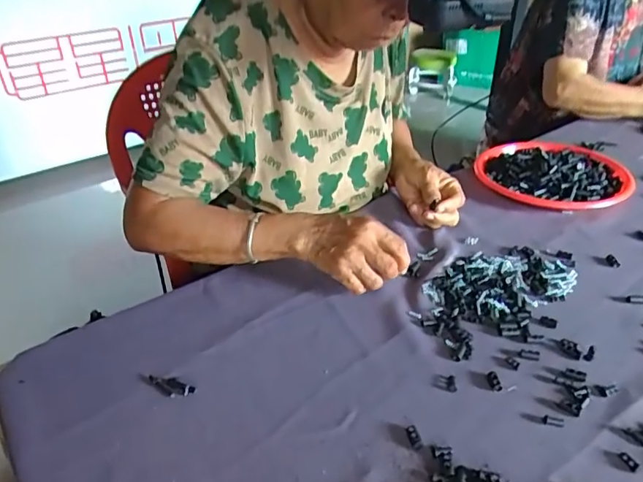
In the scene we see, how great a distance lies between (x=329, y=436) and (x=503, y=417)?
0.154 meters

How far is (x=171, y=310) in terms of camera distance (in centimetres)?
57.5

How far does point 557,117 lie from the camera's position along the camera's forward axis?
1196 mm

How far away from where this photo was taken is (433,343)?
52.3 cm

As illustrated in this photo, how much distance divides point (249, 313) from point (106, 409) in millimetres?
173

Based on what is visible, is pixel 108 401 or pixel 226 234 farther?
pixel 226 234

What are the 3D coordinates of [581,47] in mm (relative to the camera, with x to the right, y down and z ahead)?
(541, -403, 1048)

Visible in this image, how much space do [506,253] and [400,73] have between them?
35.3cm

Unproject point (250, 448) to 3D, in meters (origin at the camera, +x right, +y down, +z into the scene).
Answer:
(-0.059, 0.174, 0.423)

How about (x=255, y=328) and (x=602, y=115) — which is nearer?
(x=255, y=328)

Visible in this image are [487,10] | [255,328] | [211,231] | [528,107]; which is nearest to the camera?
[487,10]

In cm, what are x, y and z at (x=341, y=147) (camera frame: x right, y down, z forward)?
(2.8, -13.2, 71.0)

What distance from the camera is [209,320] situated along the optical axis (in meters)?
0.557

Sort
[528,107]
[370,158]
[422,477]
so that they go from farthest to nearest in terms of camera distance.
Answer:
1. [528,107]
2. [370,158]
3. [422,477]

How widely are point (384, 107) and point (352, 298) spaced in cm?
33.5

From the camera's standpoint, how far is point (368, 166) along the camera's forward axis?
0.754 meters

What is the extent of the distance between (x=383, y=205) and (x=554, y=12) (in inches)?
26.68

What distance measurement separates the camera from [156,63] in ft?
2.907

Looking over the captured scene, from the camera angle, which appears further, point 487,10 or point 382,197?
point 382,197

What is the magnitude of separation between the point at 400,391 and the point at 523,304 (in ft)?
0.639

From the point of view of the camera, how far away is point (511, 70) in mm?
1282

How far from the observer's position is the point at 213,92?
60.1 cm

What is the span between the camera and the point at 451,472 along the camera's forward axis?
0.398m
